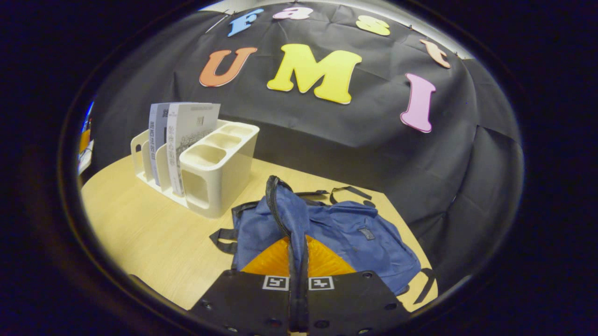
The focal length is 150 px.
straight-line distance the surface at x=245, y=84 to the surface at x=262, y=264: 75 centimetres.
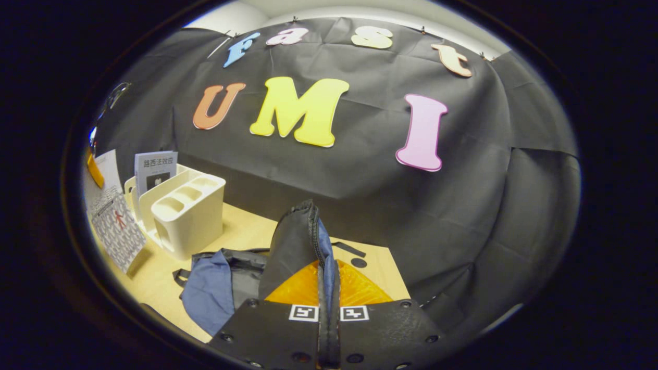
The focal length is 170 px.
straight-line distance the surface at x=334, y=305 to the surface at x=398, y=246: 60 centimetres.
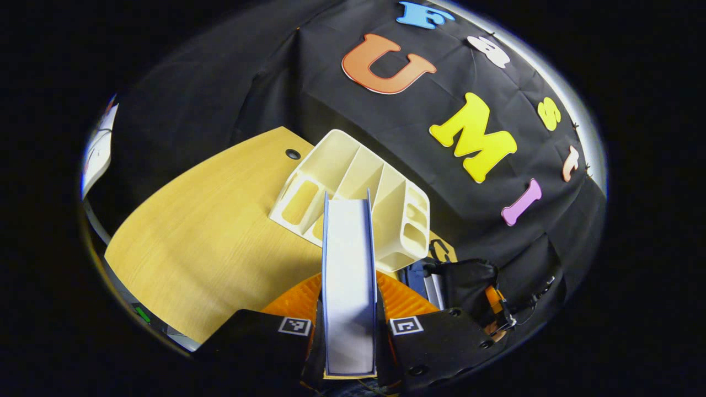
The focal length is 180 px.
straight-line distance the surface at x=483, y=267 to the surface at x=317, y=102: 81 centimetres.
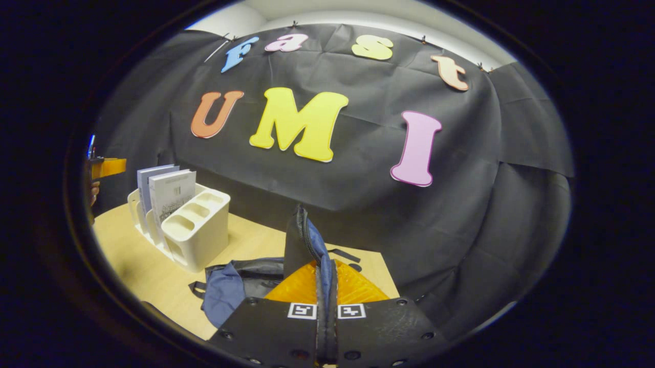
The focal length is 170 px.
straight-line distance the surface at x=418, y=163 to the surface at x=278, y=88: 64 centimetres.
